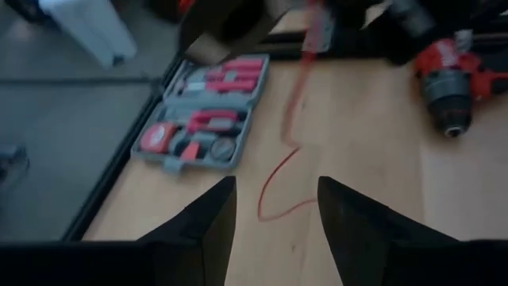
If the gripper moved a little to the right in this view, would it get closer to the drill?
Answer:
Yes.
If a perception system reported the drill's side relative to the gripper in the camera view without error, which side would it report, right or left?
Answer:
Right.
